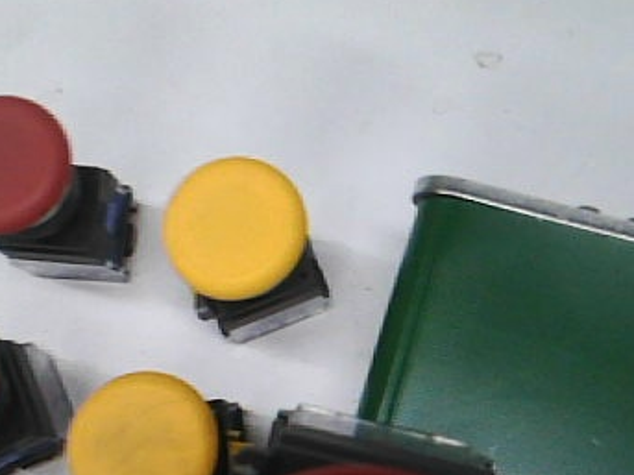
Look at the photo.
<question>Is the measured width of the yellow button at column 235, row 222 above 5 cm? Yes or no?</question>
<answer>no</answer>
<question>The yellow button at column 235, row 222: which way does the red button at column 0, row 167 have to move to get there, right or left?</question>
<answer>right</answer>
